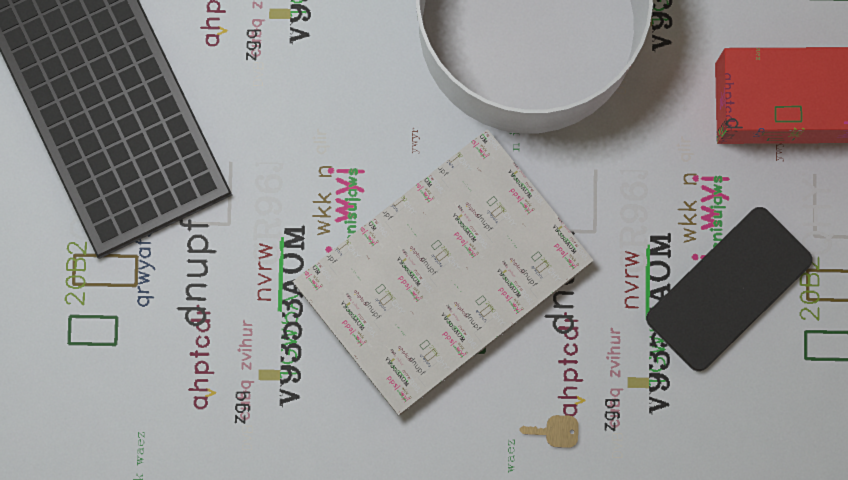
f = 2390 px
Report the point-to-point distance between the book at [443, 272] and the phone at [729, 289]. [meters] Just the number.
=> 0.25
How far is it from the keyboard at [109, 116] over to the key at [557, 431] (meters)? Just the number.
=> 0.48
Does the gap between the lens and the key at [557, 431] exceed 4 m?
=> no
